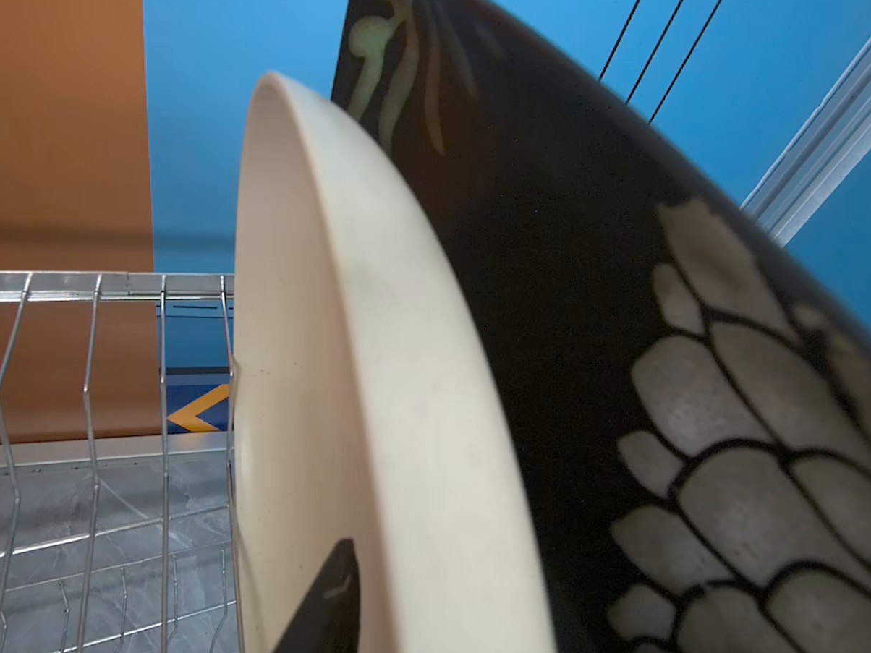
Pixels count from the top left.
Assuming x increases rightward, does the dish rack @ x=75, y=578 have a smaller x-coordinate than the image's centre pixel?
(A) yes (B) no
A

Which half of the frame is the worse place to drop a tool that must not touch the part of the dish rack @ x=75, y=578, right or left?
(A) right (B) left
B

